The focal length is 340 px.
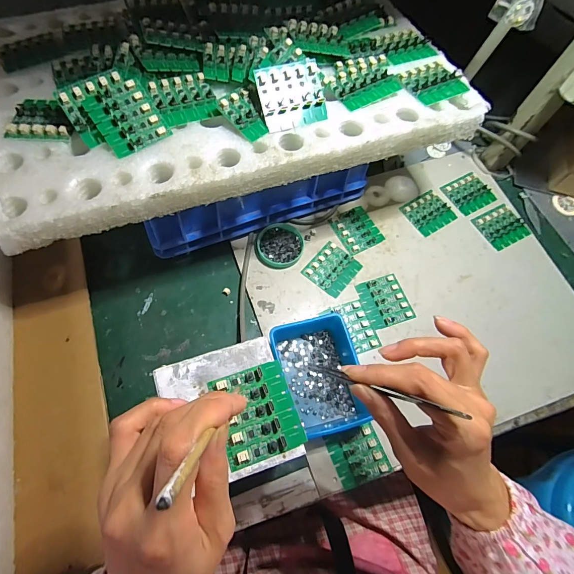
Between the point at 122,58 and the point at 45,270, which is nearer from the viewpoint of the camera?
the point at 122,58

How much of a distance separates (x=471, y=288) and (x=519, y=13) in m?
0.322

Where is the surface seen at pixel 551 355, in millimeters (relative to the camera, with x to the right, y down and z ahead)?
(351, 93, 491)

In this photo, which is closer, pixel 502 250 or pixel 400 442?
pixel 400 442

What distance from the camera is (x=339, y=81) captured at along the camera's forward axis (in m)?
0.412

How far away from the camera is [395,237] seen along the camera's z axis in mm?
541

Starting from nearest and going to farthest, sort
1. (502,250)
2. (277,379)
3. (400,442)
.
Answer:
(400,442) < (277,379) < (502,250)

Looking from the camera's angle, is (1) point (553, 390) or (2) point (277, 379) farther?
(1) point (553, 390)

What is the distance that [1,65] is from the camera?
15.41 inches

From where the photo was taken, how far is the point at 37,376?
1.247ft

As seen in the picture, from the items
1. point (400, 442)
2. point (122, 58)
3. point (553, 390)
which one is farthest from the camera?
point (553, 390)

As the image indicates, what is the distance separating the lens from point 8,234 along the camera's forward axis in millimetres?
295

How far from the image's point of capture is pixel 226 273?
489 millimetres

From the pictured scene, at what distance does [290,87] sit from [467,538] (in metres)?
0.435

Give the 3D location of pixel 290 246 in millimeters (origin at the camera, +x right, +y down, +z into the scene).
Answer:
(2, -58, 502)

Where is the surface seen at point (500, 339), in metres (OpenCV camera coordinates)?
(0.288, 0.072, 0.496)

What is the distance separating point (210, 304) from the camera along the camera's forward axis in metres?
0.468

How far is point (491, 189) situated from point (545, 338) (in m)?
0.244

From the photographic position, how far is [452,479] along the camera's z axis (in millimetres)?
230

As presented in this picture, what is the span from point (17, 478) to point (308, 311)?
1.264 feet

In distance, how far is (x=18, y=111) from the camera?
0.353m

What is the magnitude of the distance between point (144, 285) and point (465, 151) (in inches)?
22.54

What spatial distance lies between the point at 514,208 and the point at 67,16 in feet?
2.309
